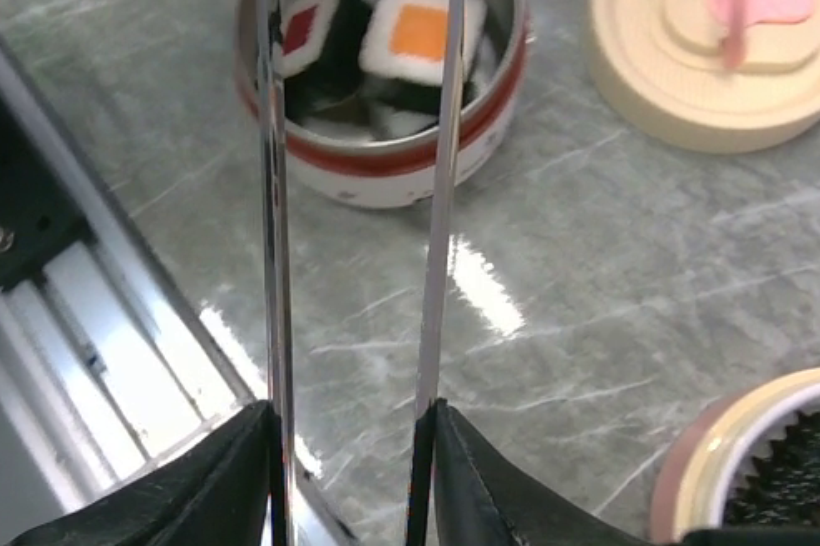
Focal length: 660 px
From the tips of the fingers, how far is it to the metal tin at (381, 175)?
12.8 centimeters.
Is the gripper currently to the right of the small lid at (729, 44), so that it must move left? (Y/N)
N.
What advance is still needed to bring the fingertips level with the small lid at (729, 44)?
17.9 centimeters.
